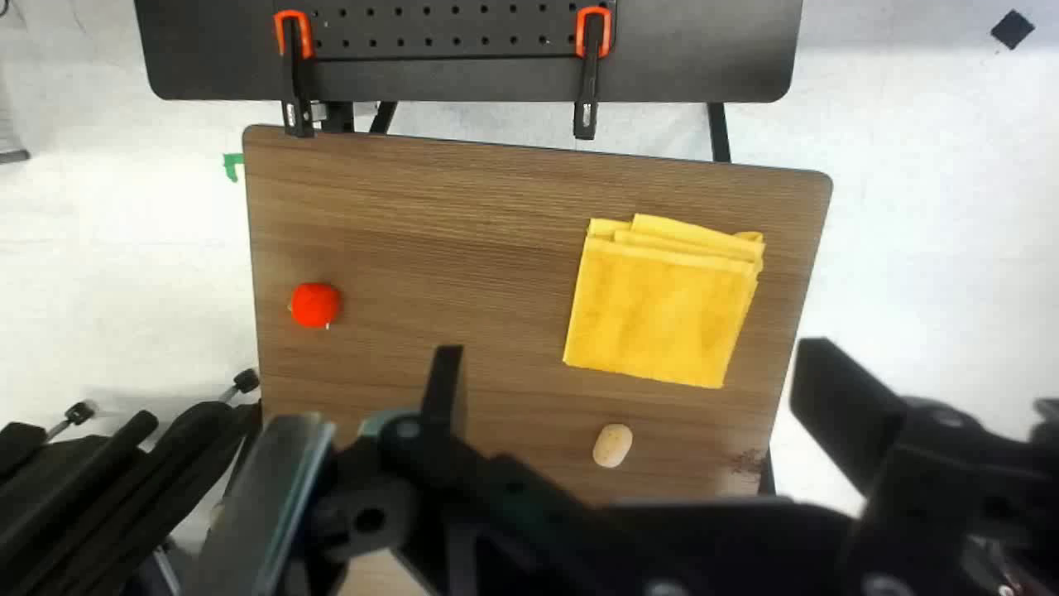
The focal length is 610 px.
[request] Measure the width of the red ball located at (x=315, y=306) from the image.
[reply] 5.8 cm
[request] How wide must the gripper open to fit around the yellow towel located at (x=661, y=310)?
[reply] 19.1 cm
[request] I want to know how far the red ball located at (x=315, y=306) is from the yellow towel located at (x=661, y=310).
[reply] 38.9 cm
